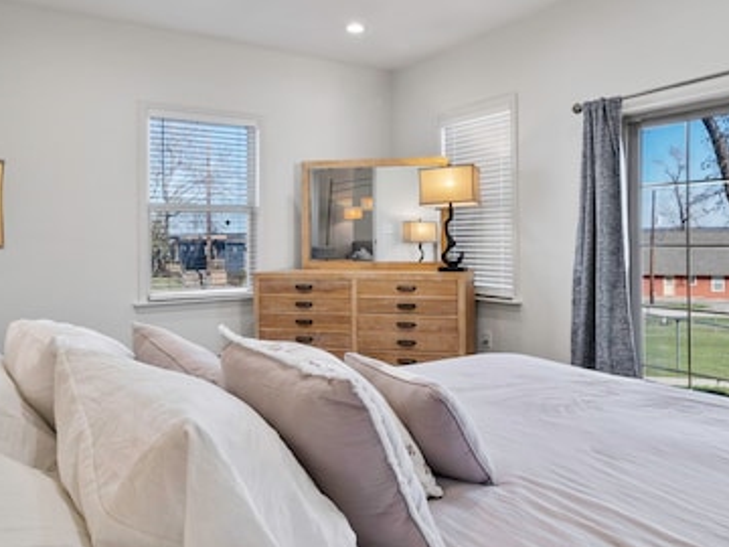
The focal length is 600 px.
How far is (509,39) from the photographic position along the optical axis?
4.25 metres

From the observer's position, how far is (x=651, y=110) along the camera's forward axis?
3371 millimetres

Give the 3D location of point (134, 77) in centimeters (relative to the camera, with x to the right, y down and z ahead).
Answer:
(-161, -139, 439)

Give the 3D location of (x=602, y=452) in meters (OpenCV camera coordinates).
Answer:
(0.61, 0.46, 1.49)

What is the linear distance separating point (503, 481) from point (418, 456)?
22cm

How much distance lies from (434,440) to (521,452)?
32cm

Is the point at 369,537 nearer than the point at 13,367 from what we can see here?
Yes

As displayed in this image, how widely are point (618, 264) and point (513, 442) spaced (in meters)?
2.19

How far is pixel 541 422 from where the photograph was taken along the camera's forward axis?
1.75 m

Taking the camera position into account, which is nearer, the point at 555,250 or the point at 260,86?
the point at 555,250

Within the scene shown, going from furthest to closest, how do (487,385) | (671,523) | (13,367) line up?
(487,385)
(13,367)
(671,523)

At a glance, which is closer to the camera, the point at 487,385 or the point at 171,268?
the point at 487,385

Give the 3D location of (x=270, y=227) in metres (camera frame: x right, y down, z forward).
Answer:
(-0.74, -0.37, 4.95)

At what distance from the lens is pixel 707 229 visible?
10.6 feet

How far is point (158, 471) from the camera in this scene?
27.5 inches

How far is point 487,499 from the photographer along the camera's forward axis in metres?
1.25

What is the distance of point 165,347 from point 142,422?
0.76m

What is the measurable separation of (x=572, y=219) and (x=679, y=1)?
4.52ft

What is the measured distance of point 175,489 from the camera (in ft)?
2.24

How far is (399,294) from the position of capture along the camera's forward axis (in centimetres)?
439

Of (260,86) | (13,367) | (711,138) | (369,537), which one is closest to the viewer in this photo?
(369,537)

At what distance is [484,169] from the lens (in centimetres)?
453

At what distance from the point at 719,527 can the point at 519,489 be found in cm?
39
